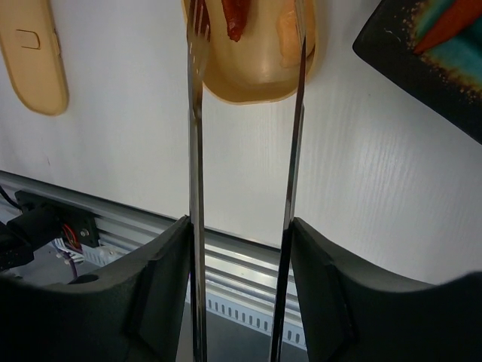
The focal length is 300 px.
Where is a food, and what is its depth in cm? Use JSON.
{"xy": [462, 14], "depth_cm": 17.5}
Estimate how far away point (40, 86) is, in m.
0.387
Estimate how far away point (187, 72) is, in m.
0.294
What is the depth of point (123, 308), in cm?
6.4
